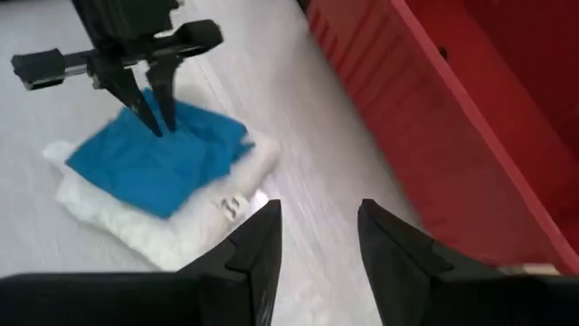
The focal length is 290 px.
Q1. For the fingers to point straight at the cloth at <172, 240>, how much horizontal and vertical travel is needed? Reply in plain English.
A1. Jog 7.0 inches to the left and 7.4 inches down.

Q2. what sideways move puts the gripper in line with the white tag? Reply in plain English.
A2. For the white tag: 3.9 inches to the left.

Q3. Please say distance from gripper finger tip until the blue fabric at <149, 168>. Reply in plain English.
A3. About 13.7 inches straight-line.

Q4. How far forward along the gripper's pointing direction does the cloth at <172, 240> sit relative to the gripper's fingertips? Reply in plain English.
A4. Around 9.9 inches to go.

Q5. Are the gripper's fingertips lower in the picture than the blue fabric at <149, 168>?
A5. Yes.

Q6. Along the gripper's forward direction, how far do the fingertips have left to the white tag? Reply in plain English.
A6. The white tag: 11.8 inches.

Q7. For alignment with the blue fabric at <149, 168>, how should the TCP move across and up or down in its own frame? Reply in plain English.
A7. To line the gripper up with the blue fabric at <149, 168> in its own frame, it should move 7.9 inches to the left and 3.5 inches down.

